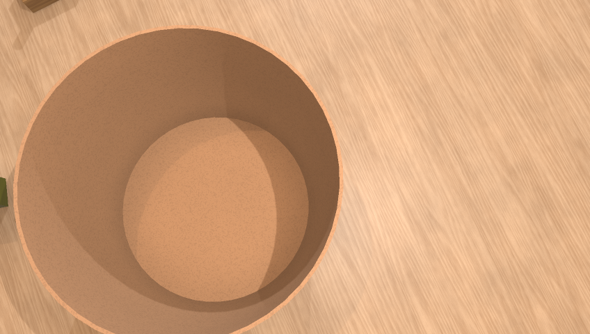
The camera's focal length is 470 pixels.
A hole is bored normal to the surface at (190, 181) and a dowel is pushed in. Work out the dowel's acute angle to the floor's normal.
0°
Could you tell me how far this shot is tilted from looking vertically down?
11°
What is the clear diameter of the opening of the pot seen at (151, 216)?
20cm
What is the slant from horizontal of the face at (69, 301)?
89°
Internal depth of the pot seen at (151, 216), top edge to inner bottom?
17cm
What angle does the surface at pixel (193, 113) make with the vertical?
8°
